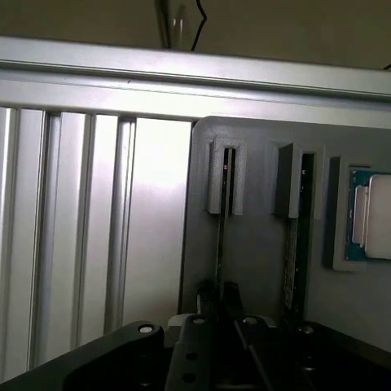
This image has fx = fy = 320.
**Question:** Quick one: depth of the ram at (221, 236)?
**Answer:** I'd estimate 161 millimeters.

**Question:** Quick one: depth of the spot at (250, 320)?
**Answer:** I'd estimate 110 millimeters.

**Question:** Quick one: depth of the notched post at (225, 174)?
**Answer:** I'd estimate 145 millimeters.

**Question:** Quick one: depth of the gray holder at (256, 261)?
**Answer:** I'd estimate 168 millimeters.

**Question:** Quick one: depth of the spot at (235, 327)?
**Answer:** I'd estimate 108 millimeters.

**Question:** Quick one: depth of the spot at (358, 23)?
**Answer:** I'd estimate 1078 millimeters.

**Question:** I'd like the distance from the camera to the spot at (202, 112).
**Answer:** Maybe 173 millimeters.

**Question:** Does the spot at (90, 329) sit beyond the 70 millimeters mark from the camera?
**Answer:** Yes

